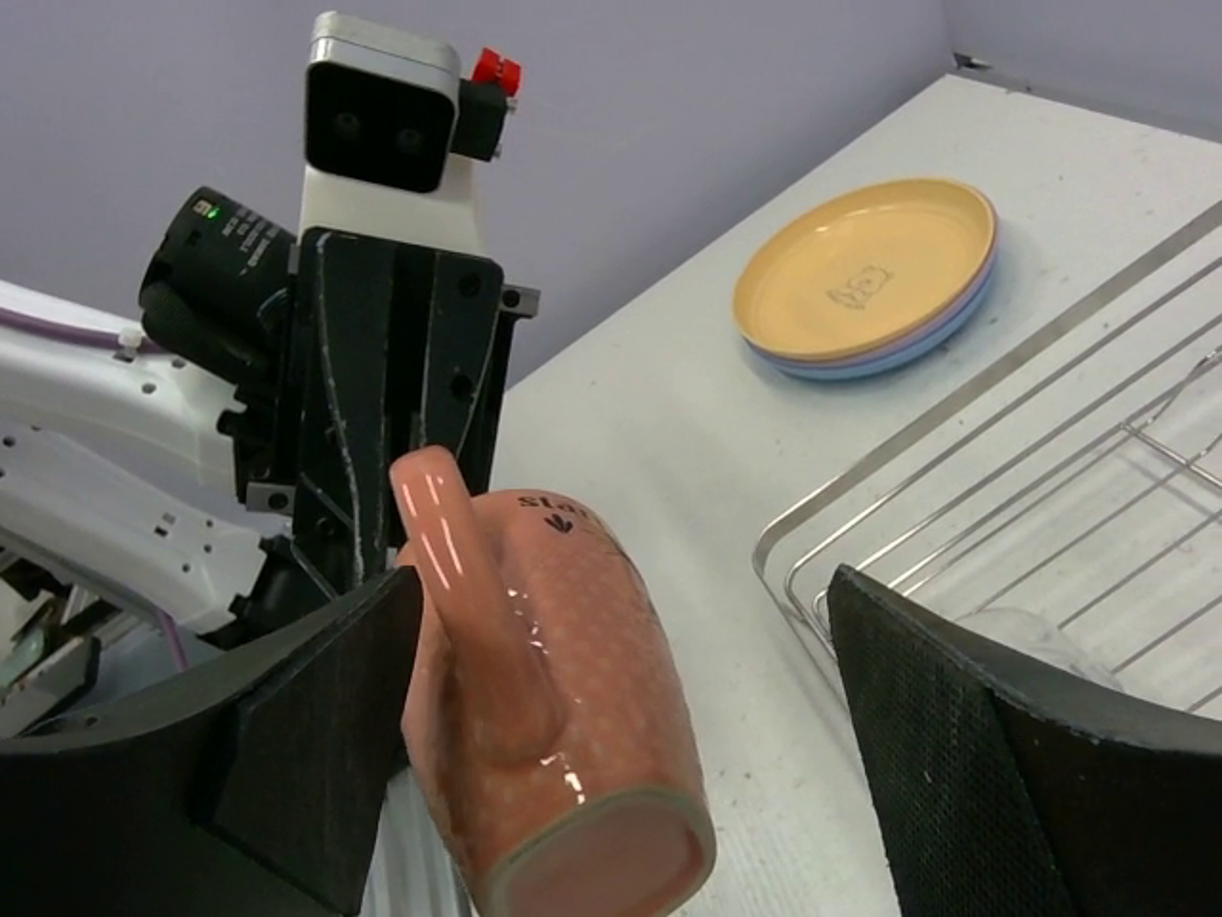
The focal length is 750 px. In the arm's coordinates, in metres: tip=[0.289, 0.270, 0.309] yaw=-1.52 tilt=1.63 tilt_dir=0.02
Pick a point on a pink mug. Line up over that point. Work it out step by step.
Pink mug: pixel (548, 736)
Going straight down, the gripper lands at: (927, 908)
Offset right in the image ~ -0.014 m
Offset up in the image ~ -0.033 m, after correcting for the viewing angle (in raw pixels, the point is above the landing spot)
Image right, in the arm's axes = (cos(yaw), sin(yaw)) = (cos(-1.52), sin(-1.52)) = (0.051, -0.999)
Image up, in the arm's axes = (-sin(yaw), cos(yaw)) = (0.999, 0.051)
Move = offset right * image right + offset up * image up = -0.014 * (0.051, -0.999) + (-0.033) * (0.999, 0.051) = (-0.034, 0.012) m
Goal = tip + move = (0.289, 0.270) + (-0.034, 0.012) = (0.255, 0.282) m
Length of the move = sqrt((-0.034)**2 + 0.012**2) = 0.036 m
Lined up already (within 0.02 m)? 0.036 >= 0.02, so no
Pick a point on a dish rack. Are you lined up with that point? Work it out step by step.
Dish rack: pixel (1054, 491)
Going straight down, the gripper lands at: (927, 908)
Offset right in the image ~ 0.126 m
Offset up in the image ~ 0.197 m
Image right, in the arm's axes = (cos(yaw), sin(yaw)) = (cos(-1.52), sin(-1.52)) = (0.051, -0.999)
Image up, in the arm's axes = (-sin(yaw), cos(yaw)) = (0.999, 0.051)
Move = offset right * image right + offset up * image up = 0.126 * (0.051, -0.999) + 0.197 * (0.999, 0.051) = (0.203, -0.116) m
Goal = tip + move = (0.289, 0.270) + (0.203, -0.116) = (0.492, 0.154) m
Length of the move = sqrt(0.203**2 + (-0.116)**2) = 0.234 m
Lined up (within 0.02 m)? 0.234 >= 0.02, so no
